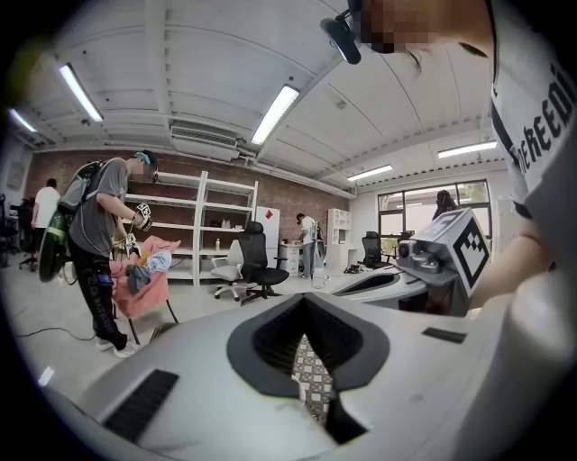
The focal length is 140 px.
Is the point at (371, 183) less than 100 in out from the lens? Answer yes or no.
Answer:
No.
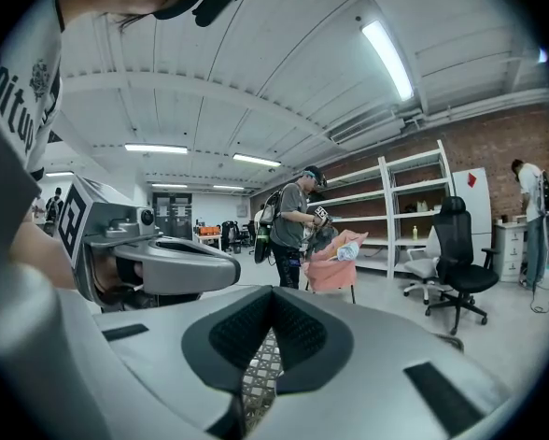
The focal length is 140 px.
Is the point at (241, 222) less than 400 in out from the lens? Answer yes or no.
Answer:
Yes.
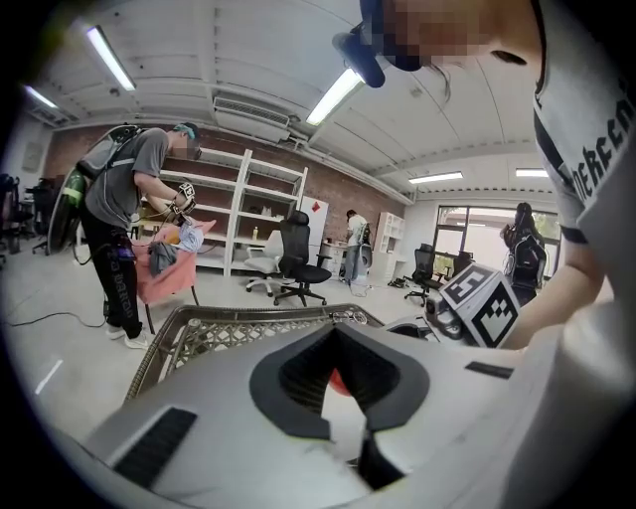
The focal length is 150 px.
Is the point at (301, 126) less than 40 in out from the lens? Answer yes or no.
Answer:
No.
